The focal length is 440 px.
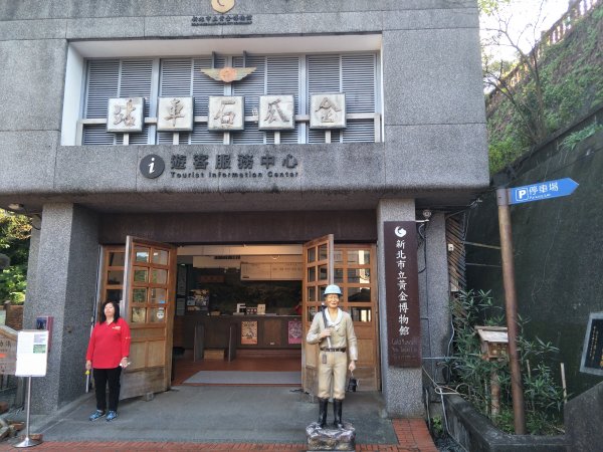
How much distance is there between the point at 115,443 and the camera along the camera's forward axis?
5793 mm

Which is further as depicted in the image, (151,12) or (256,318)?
(256,318)

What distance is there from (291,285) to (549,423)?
8.72m

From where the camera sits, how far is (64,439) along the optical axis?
5.96m

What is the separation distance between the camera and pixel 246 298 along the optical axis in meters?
13.5

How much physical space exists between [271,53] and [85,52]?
3.34m

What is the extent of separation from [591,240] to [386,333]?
11.1 ft

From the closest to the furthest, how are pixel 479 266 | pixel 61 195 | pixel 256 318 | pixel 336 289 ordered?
pixel 336 289 → pixel 61 195 → pixel 479 266 → pixel 256 318

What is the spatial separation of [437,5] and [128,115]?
5.57 meters

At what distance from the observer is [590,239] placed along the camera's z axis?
657 centimetres

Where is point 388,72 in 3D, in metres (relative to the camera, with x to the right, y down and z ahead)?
(1.41, -2.49, 7.07)

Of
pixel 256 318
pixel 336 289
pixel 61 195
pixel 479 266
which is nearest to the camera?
pixel 336 289

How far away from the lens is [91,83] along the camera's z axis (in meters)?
8.05

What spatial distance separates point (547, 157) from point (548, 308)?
3.91 metres

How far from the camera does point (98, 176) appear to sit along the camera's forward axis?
6965 mm

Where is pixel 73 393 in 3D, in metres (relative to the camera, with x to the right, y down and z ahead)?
(-3.81, 2.80, 7.29)

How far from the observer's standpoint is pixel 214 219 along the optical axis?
824 cm

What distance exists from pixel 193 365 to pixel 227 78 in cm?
696

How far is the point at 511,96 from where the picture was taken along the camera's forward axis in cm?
1102

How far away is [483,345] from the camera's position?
6219mm

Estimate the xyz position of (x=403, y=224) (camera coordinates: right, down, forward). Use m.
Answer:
(1.63, -0.02, 6.95)

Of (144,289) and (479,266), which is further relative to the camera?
(479,266)
